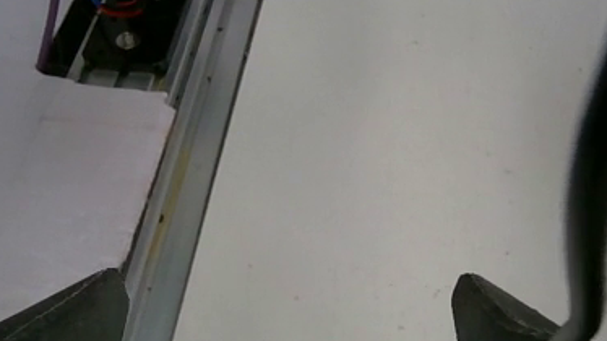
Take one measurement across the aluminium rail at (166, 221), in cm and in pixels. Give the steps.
True span ~ 3.9 cm
Endpoints: (145, 216), (198, 230)
Span in pixels = sqrt((198 - 145)**2 + (230 - 216)**2) = 55 px
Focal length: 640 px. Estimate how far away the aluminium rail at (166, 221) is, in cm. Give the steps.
Distance from the camera = focal length * true span / span in pixels = 640 * 3.9 / 55 = 45.4 cm
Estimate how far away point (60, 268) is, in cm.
40.4
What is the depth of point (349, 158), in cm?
45.3
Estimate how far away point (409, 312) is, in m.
0.387
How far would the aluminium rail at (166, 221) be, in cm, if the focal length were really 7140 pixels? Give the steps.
Distance from the camera = focal length * true span / span in pixels = 7140 * 3.9 / 55 = 506.3 cm
